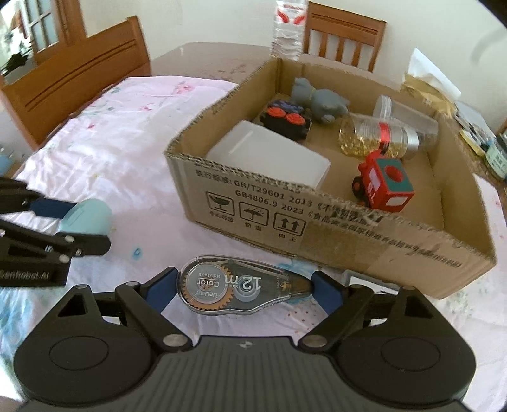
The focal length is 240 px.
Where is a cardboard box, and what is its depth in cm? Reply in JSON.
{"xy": [435, 246], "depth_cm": 10.7}
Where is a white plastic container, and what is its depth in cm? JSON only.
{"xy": [250, 148], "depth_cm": 17.4}
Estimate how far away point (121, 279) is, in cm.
17.1
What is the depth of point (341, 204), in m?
0.118
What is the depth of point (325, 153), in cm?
23.1
